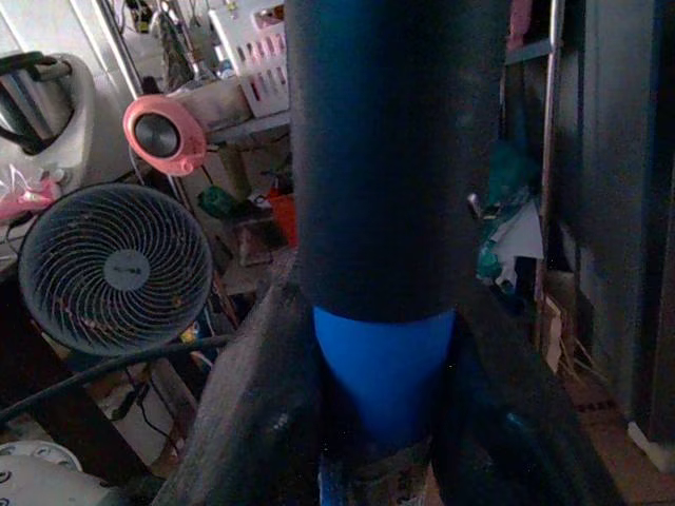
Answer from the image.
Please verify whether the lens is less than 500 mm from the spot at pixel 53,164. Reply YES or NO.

NO

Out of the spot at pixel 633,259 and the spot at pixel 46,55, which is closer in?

spot at pixel 633,259

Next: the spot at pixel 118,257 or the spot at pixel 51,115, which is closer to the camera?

spot at pixel 118,257

